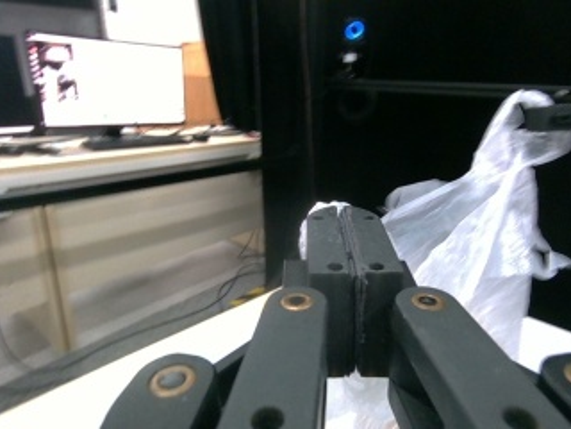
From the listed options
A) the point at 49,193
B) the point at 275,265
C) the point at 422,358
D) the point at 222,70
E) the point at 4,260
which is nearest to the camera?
the point at 422,358

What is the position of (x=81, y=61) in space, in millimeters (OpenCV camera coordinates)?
(-822, -617, 1596)

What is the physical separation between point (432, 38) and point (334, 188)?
75.9cm

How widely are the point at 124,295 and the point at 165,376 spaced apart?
201.3 centimetres

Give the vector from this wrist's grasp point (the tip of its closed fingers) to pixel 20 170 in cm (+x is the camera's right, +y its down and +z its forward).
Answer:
(-83.1, -14.2, 111.6)

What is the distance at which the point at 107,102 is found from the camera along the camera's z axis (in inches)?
67.28

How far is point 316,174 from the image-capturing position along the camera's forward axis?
1.73 m

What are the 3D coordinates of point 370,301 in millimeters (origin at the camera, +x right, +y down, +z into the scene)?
(18, 18, 80)

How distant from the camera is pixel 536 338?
1.784 feet

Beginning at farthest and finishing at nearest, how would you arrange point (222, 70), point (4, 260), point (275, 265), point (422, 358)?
point (222, 70) → point (275, 265) → point (4, 260) → point (422, 358)

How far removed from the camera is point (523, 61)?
1.17 meters

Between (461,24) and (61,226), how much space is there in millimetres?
1588

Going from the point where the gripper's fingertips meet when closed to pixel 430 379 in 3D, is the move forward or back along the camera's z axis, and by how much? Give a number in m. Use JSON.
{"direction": "back", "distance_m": 0.057}

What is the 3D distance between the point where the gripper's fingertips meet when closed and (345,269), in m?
0.03

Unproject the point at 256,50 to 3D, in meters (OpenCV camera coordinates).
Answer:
(-0.105, -0.599, 1.426)

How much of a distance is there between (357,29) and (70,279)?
1502 mm

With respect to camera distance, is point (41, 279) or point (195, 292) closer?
point (41, 279)

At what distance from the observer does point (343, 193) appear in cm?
181.6

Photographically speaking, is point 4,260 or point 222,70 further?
point 222,70

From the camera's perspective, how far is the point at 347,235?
10.2 cm

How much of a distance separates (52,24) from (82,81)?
478mm

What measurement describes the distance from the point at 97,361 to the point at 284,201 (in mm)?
1010

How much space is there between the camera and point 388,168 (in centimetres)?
163.3

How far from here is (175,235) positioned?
184.5 centimetres

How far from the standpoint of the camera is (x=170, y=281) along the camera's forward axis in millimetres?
2076

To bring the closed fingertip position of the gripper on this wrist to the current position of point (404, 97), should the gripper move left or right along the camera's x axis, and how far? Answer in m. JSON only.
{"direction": "right", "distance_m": 0.458}

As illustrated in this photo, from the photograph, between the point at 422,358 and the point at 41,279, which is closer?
the point at 422,358
